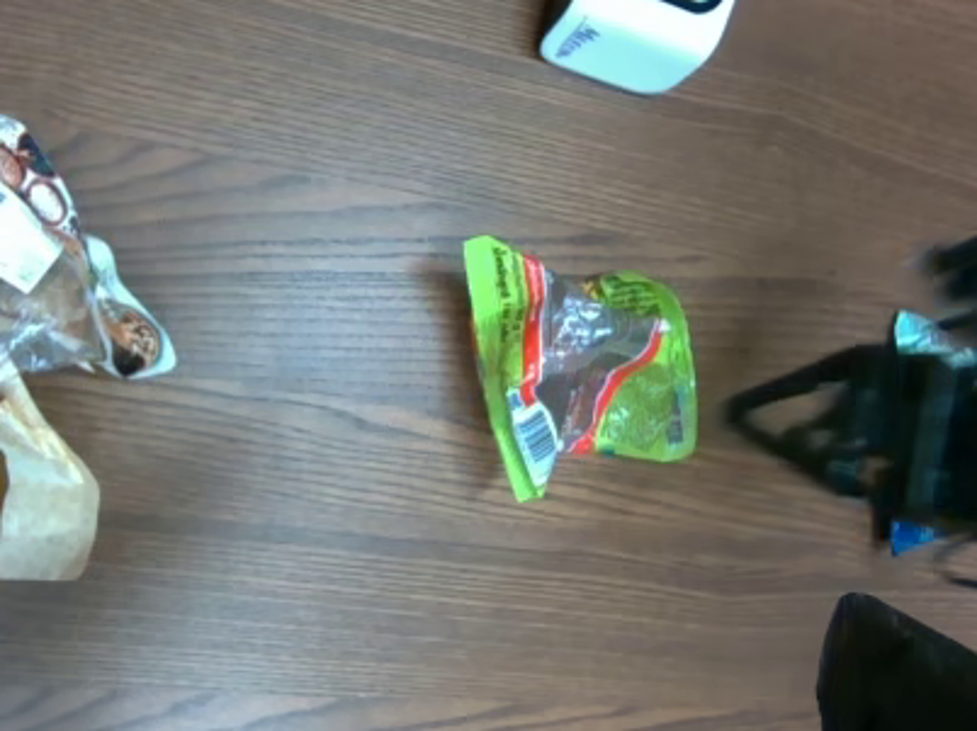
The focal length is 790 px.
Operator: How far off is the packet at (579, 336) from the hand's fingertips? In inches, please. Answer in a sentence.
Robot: I estimate 13.2 inches.
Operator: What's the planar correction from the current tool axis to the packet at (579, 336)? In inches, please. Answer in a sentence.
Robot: Shift 3.8 inches right and 3.9 inches down.
